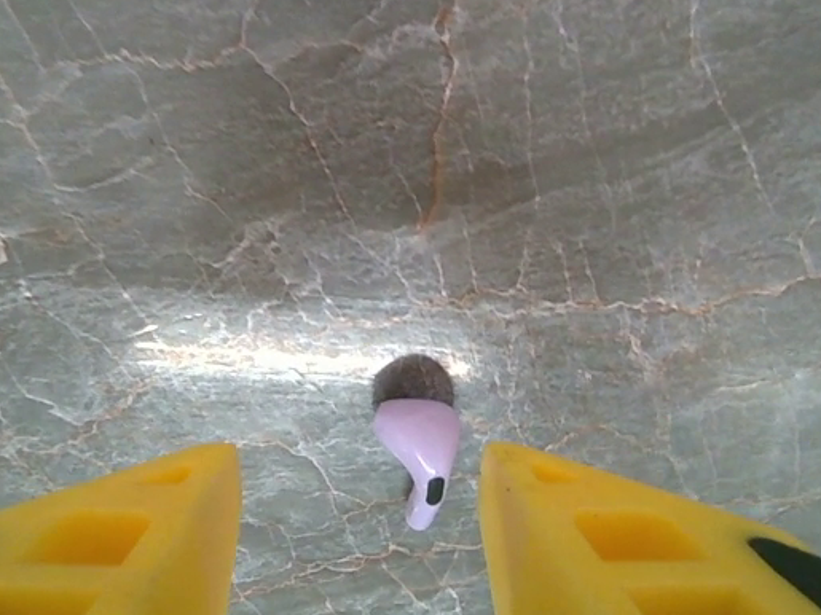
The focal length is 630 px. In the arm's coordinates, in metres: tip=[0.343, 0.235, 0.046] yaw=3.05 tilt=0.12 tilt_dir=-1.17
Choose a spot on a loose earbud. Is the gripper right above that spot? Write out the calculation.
Loose earbud: at (420, 446)
Where the gripper would land: (367, 366)
Offset right in the image ≈ 0.010 m
Offset up in the image ≈ -0.010 m
Image right, in the arm's axes = (cos(yaw), sin(yaw)) = (cos(3.05), sin(3.05)) = (-0.996, 0.091)
Image up, in the arm's axes = (-sin(yaw), cos(yaw)) = (-0.091, -0.996)
Move = offset right · image right + offset up · image up = 0.010 · (-0.996, 0.091) + (-0.010) · (-0.091, -0.996) = (-0.009, 0.011) m
Target = tip + move = (0.343, 0.235) + (-0.009, 0.011) = (0.334, 0.246) m
Distance to move = √((-0.009)² + 0.011²) = 0.014 m
Lined up (within 0.02 m)? 0.014 < 0.02, so yes
